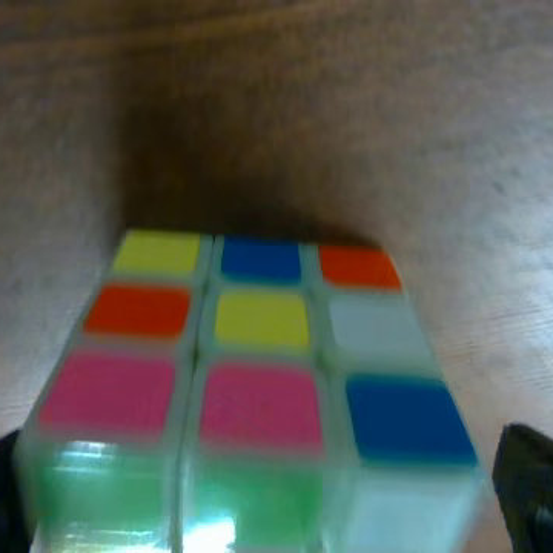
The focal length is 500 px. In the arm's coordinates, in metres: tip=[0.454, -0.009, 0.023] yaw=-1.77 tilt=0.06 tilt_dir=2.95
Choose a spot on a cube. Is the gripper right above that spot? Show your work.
Cube: at (412, 470)
Spot straight below the gripper: (271, 356)
Error right in the picture ≈ 0.017 m
Error up in the picture ≈ 0.028 m (measured parallel to the ground, though from here the point appears below the landing spot)
Picture right, in the arm's axes = (cos(yaw), sin(yaw)) = (cos(-1.77), sin(-1.77)) = (-0.198, -0.980)
Picture up, in the arm's axes = (-sin(yaw), cos(yaw)) = (0.980, -0.198)
Move = error right × picture right + error up × picture up = 0.017 × (-0.198, -0.980) + 0.028 × (0.980, -0.198) = (0.024, -0.022) m
Target = tip + move = (0.454, -0.009) + (0.024, -0.022) = (0.478, -0.031) m
Length of the move = √(0.024² + (-0.022)²) = 0.033 m
Lined up (within 0.02 m)? 0.033 ≥ 0.02, so no
